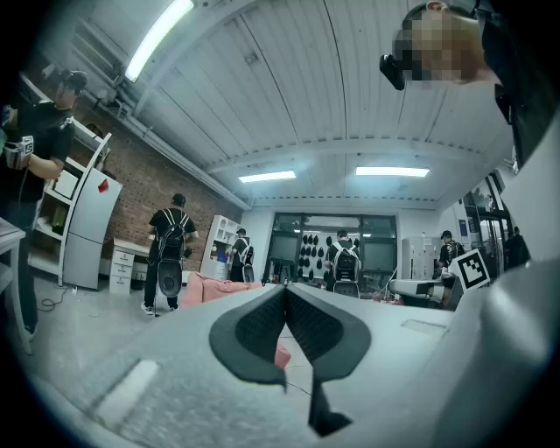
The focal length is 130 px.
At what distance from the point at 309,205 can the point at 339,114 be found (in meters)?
2.516

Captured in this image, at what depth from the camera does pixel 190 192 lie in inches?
106.47

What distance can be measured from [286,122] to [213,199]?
270.8cm

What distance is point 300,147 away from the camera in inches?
77.43

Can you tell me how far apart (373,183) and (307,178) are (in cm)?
146.9

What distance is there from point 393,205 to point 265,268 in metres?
3.973

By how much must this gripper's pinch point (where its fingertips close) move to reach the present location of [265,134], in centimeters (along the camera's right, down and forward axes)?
(-26.7, -142.2, 178.2)

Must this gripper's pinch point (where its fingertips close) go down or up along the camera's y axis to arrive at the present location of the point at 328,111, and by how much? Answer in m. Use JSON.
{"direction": "up", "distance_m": 1.431}

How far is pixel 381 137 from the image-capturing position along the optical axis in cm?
147.8

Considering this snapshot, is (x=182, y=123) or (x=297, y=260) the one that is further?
(x=297, y=260)

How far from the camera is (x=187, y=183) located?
2612 millimetres

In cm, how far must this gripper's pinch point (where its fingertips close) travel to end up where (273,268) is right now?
397.0

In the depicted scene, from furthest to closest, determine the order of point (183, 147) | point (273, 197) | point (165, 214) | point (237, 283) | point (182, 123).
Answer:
point (273, 197)
point (183, 147)
point (182, 123)
point (165, 214)
point (237, 283)

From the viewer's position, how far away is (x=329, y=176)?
103.46 inches

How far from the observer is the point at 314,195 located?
11.643 ft

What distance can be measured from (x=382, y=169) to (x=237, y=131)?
2.351 metres

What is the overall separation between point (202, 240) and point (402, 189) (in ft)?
16.519

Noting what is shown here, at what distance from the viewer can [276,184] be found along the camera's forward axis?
3.330m

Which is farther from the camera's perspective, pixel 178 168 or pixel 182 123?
pixel 178 168

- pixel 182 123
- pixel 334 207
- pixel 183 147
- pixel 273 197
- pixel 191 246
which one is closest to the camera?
pixel 182 123

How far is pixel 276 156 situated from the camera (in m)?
2.111

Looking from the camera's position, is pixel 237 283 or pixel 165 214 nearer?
pixel 237 283

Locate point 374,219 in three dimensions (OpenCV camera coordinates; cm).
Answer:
(261.3, -1.8, 331.2)

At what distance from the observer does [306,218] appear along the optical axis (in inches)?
158.27

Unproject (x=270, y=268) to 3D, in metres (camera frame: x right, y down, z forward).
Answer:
(-0.331, 1.462, 3.845)

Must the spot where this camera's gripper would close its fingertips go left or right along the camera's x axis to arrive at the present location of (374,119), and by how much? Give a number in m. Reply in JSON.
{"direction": "right", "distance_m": 1.199}

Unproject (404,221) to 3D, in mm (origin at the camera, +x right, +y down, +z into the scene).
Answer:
(3141, 51, 2668)
